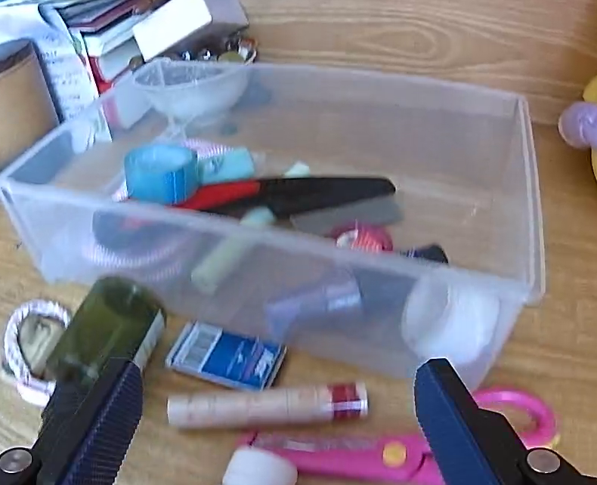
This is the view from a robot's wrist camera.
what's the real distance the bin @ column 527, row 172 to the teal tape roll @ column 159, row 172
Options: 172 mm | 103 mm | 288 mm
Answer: 172 mm
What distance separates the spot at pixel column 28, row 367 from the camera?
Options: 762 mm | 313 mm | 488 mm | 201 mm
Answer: 201 mm
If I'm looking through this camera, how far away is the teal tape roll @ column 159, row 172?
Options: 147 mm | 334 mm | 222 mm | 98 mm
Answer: 222 mm
